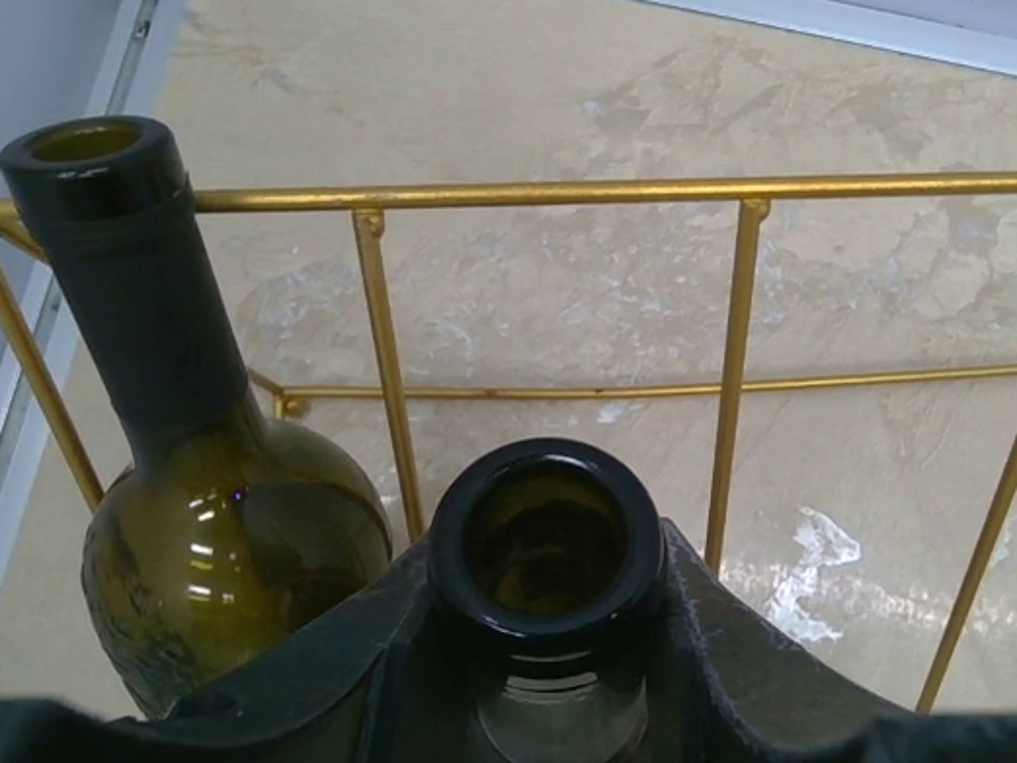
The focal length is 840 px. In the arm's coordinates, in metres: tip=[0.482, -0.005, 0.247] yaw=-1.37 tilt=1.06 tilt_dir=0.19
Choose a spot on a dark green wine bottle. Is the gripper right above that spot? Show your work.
Dark green wine bottle: at (547, 531)
Spot straight below the gripper: (559, 529)
Offset right in the picture: about -0.001 m
Offset up in the picture: about -0.002 m
Picture right, in the arm's axes = (cos(yaw), sin(yaw)) = (cos(-1.37), sin(-1.37)) = (0.199, -0.980)
Picture up, in the arm's axes = (-sin(yaw), cos(yaw)) = (0.980, 0.199)
Move = offset right * picture right + offset up * picture up = -0.001 * (0.199, -0.980) + (-0.002) * (0.980, 0.199) = (-0.002, 0.001) m
Goal = tip + move = (0.482, -0.005) + (-0.002, 0.001) = (0.480, -0.004) m
Length of the move = sqrt((-0.002)^2 + 0.001^2) = 0.002 m
Lined up (within 0.02 m)? 0.002 < 0.02, so yes
